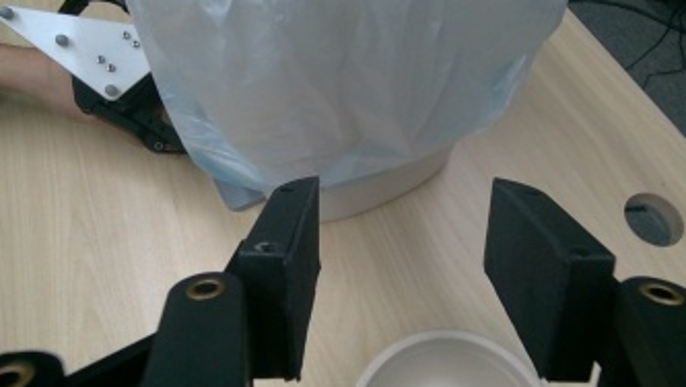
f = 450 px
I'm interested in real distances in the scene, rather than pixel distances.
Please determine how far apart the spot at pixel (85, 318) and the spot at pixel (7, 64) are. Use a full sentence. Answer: Taking depth into account, the spot at pixel (85, 318) and the spot at pixel (7, 64) are 197 millimetres apart.
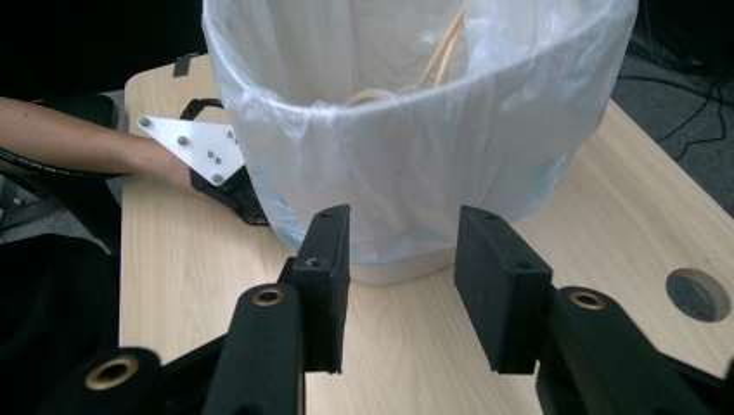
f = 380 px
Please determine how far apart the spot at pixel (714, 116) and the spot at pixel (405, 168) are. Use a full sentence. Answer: Taking depth into account, the spot at pixel (714, 116) and the spot at pixel (405, 168) are 1605 millimetres apart.
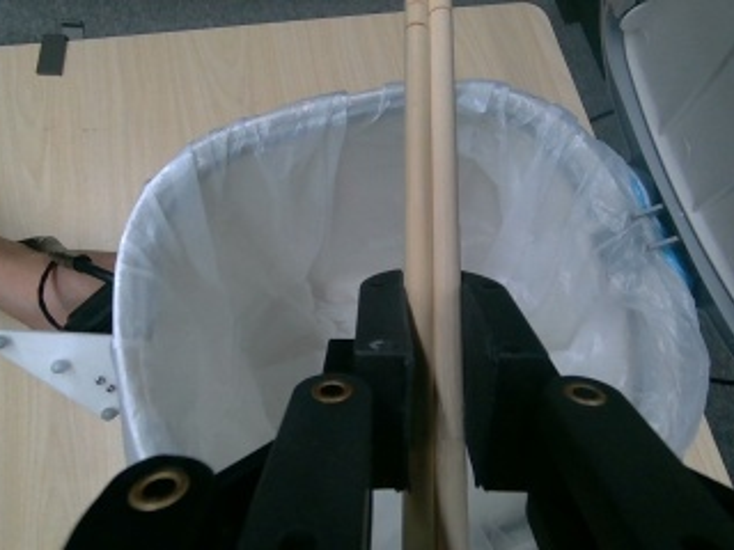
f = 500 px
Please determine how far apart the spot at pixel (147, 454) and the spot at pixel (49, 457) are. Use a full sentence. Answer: Taking depth into account, the spot at pixel (147, 454) and the spot at pixel (49, 457) are 281 millimetres apart.
